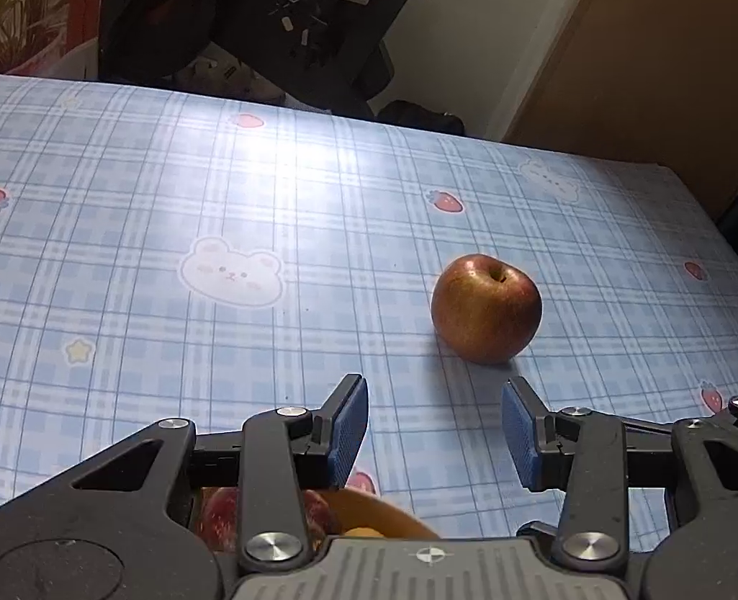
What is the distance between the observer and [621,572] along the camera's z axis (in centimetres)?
5.4

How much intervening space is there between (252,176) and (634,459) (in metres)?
0.332

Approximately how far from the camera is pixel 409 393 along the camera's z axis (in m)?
0.291

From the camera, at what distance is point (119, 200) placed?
1.059ft

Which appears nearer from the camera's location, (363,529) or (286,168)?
(363,529)

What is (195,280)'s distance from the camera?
11.89 inches

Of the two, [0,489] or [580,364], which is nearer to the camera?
[0,489]

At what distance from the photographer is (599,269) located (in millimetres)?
400

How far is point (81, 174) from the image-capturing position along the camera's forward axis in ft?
1.073

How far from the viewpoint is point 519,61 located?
3.645 feet

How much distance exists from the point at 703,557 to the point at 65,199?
368mm

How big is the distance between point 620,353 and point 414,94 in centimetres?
104.8

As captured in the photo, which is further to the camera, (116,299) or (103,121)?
(103,121)

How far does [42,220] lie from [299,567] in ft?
1.050

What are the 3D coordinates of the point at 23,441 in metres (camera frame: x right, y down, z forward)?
(-0.169, 0.071, 0.214)

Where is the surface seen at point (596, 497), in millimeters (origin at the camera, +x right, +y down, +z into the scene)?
(32, 30, 70)

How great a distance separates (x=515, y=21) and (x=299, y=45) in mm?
492

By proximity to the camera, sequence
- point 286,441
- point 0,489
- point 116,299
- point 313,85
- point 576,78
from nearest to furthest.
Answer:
point 286,441
point 0,489
point 116,299
point 576,78
point 313,85

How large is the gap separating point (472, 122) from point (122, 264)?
1.127 m

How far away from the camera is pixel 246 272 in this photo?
31.6 centimetres

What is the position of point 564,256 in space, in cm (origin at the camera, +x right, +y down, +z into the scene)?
(15.3, -3.3, 40.0)

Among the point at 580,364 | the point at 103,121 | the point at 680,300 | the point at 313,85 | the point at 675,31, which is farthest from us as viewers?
the point at 313,85

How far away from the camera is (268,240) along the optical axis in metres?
0.336
